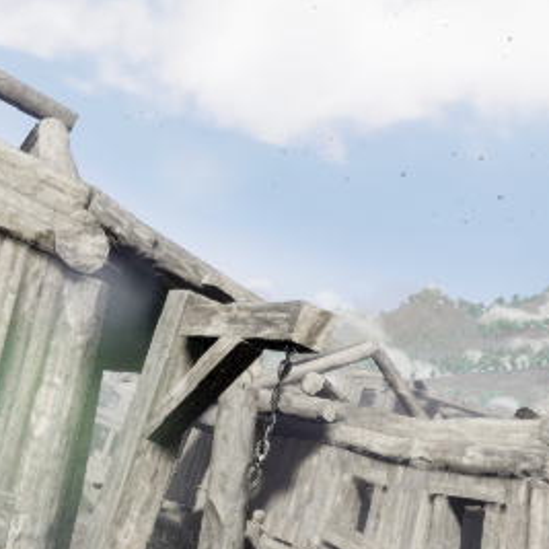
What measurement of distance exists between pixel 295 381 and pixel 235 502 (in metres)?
12.5

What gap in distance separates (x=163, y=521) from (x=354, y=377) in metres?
23.4

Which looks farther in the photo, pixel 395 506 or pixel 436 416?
pixel 436 416

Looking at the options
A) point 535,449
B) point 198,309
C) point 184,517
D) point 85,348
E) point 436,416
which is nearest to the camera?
point 198,309

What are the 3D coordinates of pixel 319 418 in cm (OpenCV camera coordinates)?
(75, 276, 1345)

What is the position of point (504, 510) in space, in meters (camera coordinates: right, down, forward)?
(3.01, 3.19, 10.05)

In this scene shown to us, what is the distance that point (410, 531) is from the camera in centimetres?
1122

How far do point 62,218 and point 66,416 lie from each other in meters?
1.81

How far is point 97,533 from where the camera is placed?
380cm

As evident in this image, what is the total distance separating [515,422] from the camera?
1053 centimetres

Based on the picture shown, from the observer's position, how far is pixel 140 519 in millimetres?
3848

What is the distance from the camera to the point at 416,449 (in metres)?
11.7

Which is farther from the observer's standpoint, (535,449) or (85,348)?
(535,449)

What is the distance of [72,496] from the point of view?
33.4ft

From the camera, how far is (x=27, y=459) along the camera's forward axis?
5552 millimetres

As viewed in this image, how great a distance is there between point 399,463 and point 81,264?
25.7 ft

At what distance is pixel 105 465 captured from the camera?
41572 millimetres

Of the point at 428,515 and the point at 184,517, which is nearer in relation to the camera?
the point at 428,515

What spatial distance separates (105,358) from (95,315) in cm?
393

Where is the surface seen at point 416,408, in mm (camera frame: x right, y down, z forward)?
(4000, 3920, 21247)

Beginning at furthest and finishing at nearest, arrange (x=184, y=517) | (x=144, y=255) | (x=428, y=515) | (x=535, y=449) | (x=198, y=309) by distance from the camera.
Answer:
(x=184, y=517) > (x=428, y=515) > (x=535, y=449) > (x=144, y=255) > (x=198, y=309)

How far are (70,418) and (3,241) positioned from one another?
1721mm

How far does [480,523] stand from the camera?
2169 cm
